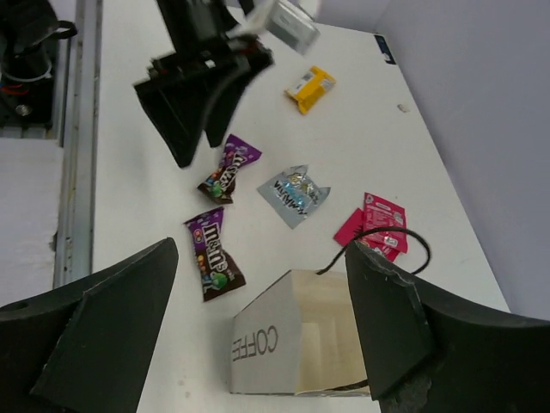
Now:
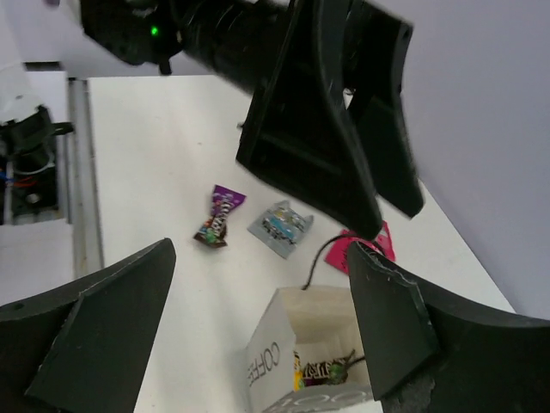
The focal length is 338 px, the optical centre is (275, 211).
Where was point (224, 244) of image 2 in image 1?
[230, 202]
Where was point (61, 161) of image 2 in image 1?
[61, 72]
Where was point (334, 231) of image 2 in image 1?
[349, 207]
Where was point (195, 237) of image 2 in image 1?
[199, 187]
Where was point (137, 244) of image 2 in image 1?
[133, 184]
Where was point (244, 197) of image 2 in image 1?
[259, 153]
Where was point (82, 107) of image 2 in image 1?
[92, 16]
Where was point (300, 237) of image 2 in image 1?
[311, 209]
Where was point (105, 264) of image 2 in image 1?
[95, 200]
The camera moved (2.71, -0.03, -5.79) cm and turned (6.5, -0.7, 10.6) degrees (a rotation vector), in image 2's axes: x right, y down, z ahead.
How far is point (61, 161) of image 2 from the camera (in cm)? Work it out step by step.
In image 1: (61, 72)
Lens distortion: small
Without the rotation = (61, 72) rotated by (-6.5, 0.7, -10.6) degrees = (56, 155)
Disparity in y = 155 - 161 = -6 px, too small to triangulate
Estimated depth ≈ 63.0 cm
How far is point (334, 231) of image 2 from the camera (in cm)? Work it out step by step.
In image 1: (349, 207)
Lens distortion: small
Without the rotation = (349, 207) rotated by (-6.5, 0.7, -10.6) degrees = (355, 231)
Disparity in x = 355 - 334 = 21 px
Pixels from centre = 355 - 275 = 80 px
Depth = (focal length · move right - pixels from centre · move ahead) / disparity = (338 · 2.71 - 80 · (-5.79)) / 21 = (915.98 - (-463.2)) / 21 = 1379.18 / 21 = 65.7 cm
